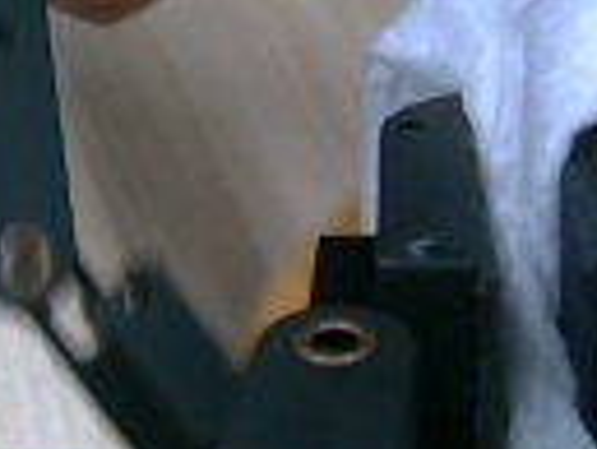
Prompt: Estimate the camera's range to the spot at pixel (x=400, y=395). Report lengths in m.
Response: approx. 0.064 m

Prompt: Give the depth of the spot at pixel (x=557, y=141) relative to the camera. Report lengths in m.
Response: approx. 0.093 m

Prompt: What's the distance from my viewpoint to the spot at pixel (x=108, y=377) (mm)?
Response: approx. 111 mm

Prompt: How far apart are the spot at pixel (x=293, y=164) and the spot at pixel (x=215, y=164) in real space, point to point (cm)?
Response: approx. 1.9 cm

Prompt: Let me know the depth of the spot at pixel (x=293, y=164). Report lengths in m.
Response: approx. 0.240 m

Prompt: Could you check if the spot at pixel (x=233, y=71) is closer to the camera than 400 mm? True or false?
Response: true

